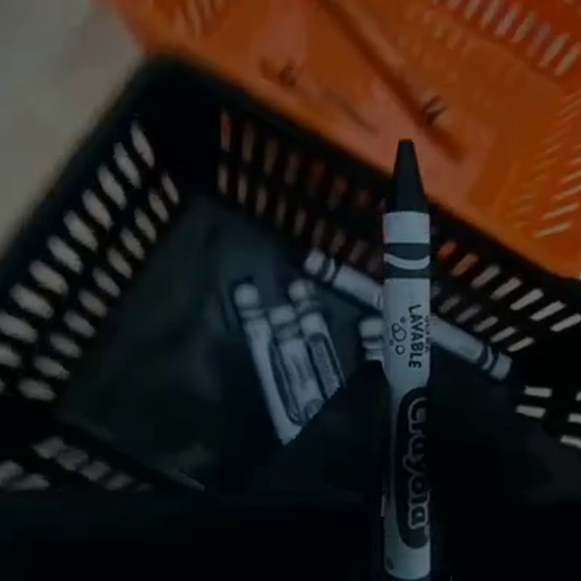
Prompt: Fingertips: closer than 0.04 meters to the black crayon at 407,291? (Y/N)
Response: Y.

